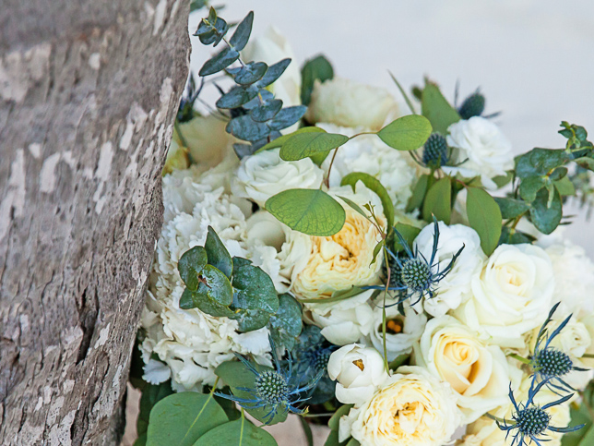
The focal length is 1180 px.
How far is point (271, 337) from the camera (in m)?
0.663
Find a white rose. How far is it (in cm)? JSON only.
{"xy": [405, 424], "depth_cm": 65.3}
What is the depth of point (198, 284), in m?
0.633
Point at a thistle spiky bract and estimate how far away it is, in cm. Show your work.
Location: (277, 386)
Endpoints: (218, 395), (323, 373)
Size in the image = sqrt((323 - 218)**2 + (395 - 373)**2) = 107 px
Real size ~ 6.0 cm
Distance = focal length * real size / size in the image = 1180 * 6.0 / 107 = 66.2 cm
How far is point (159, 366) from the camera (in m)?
0.694
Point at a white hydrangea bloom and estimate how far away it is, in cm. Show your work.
Location: (165, 289)
Endpoints: (191, 387), (198, 176)
Size in the image = sqrt((198 - 191)**2 + (387 - 176)**2) = 211 px
Real size ~ 12.0 cm
Distance = focal length * real size / size in the image = 1180 * 12.0 / 211 = 67.1 cm
